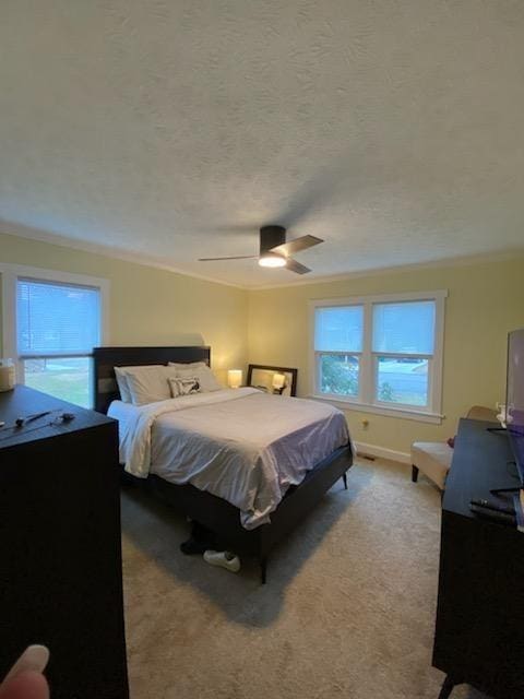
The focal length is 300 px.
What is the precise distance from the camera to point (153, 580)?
1938 millimetres

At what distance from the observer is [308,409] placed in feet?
9.86

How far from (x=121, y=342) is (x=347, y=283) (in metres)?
3.06

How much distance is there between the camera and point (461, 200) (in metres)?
2.04

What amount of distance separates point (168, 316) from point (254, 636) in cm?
336

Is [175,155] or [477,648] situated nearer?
[477,648]

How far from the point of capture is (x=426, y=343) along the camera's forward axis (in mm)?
3709

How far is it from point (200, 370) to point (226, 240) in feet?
5.69

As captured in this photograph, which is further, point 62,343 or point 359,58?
point 62,343

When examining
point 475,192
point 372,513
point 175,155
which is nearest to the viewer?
point 175,155

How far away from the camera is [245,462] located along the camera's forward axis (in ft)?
6.45

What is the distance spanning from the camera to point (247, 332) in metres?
5.39

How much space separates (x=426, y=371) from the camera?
12.2ft

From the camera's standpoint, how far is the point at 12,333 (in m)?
2.69

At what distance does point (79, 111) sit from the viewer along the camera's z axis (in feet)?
4.31

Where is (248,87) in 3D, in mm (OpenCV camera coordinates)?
(-53, -1014, 1171)

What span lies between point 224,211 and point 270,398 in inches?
83.8

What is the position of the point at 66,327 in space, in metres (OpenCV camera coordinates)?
(-2.01, -0.23, 3.09)

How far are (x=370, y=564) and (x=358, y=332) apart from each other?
9.22 ft

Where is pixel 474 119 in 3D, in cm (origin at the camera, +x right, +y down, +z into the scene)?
(92, -99, 130)

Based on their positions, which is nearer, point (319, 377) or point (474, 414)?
point (474, 414)

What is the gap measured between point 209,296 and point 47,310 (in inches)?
84.4

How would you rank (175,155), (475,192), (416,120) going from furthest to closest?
(475,192) → (175,155) → (416,120)
